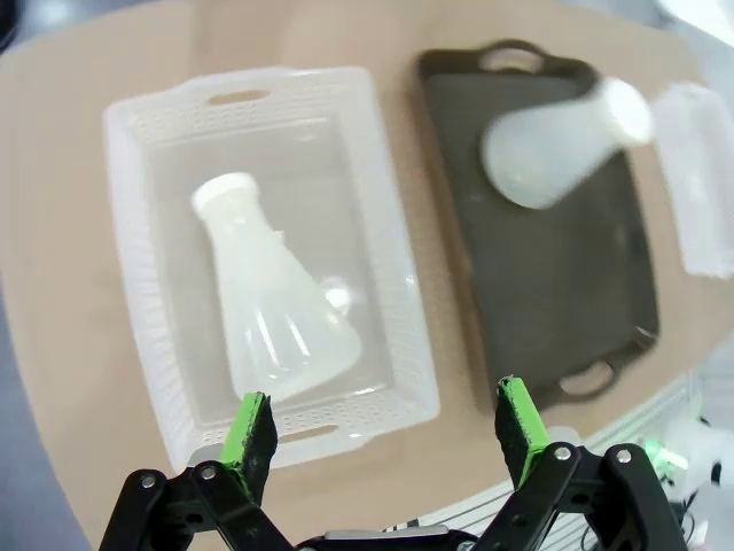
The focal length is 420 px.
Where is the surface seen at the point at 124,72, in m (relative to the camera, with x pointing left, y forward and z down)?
(0.237, 0.323, -0.203)

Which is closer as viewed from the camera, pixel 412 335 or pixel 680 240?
pixel 412 335

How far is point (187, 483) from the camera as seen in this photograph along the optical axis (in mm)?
95

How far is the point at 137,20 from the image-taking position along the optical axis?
1.066 ft

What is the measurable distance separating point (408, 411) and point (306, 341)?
10.4 centimetres

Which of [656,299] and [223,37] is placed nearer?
[223,37]

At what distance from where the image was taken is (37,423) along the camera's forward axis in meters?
0.295

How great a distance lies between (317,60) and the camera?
0.376 m

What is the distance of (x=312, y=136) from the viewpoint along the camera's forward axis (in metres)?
0.371

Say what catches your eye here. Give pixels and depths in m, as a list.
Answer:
- tray [551, 287]: 0.435 m
- flask [275, 311]: 0.283 m

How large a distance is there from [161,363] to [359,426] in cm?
15.9

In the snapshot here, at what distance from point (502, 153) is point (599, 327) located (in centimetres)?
24.8

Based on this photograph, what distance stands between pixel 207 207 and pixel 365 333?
0.179 meters

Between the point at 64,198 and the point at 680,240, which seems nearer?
the point at 64,198

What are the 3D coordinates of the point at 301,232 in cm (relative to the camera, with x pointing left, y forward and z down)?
(5.8, 36.7, -4.3)

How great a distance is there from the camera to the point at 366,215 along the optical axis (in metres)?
0.359

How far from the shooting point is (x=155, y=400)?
26.1 centimetres

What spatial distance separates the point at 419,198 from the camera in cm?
40.0
